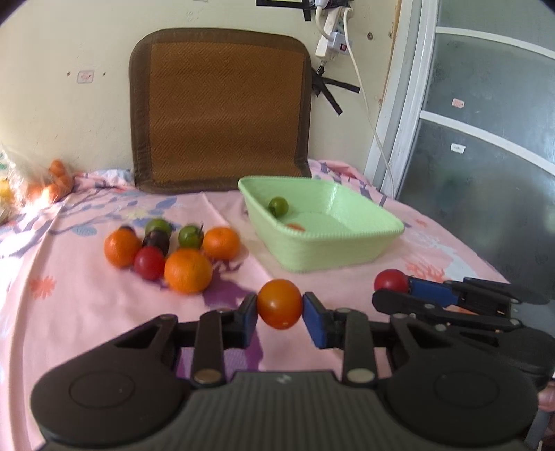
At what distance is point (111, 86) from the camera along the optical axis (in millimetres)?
322

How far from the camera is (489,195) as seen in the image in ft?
1.457

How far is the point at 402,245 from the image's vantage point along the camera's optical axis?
0.358 m

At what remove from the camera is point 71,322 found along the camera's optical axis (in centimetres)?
13.7

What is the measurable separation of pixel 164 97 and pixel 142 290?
1.200 feet

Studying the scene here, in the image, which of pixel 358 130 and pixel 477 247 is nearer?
pixel 477 247

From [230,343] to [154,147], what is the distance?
440mm

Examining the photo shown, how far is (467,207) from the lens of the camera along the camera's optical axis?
1.656ft

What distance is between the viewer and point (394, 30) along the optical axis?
0.518 meters

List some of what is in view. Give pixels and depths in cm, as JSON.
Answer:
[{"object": "orange tomato", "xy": [279, 304], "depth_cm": 13.7}, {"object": "pink sheet", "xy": [69, 312], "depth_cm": 14.3}]

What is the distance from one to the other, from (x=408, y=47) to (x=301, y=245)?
70.8 cm

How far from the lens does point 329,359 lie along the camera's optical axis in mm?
168

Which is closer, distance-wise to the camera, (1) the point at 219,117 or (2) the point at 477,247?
(1) the point at 219,117

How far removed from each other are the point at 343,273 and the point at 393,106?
1.916ft

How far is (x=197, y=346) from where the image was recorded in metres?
0.073

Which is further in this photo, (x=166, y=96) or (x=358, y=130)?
(x=358, y=130)

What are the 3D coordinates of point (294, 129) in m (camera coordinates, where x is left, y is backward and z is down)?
(-0.022, -0.531, -0.238)

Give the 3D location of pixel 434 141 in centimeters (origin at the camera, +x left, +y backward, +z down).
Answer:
(-38.1, -54.2, -24.7)
